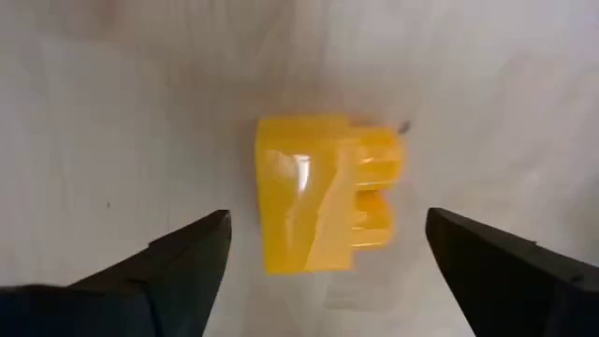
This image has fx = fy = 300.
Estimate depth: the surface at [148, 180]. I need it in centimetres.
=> 14.3 centimetres
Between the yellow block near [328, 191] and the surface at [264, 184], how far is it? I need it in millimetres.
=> 23 millimetres
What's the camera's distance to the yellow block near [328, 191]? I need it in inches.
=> 4.3 inches
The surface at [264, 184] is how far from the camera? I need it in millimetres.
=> 105 millimetres
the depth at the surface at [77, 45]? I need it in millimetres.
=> 116 millimetres
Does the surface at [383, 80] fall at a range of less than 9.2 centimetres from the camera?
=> No
